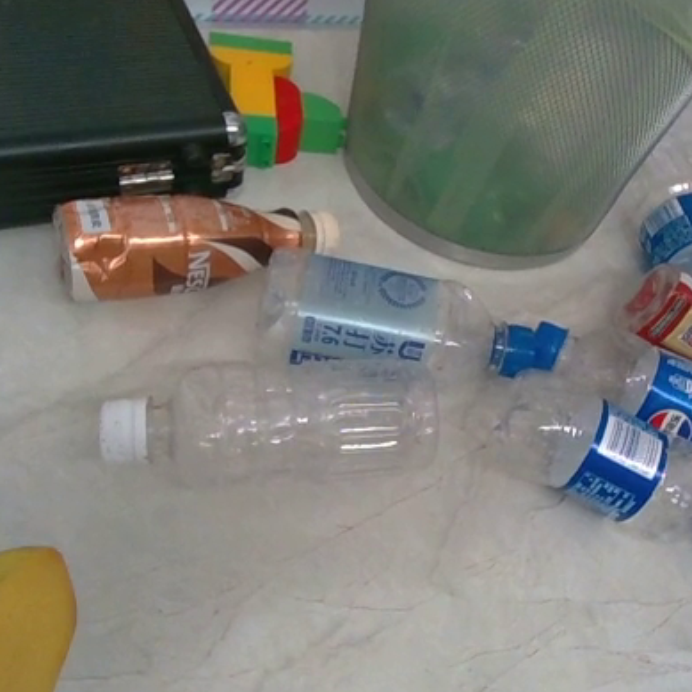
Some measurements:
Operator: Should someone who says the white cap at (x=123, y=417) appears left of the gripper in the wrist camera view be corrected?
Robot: no
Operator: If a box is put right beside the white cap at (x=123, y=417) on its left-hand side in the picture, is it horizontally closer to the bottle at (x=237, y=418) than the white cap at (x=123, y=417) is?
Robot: no
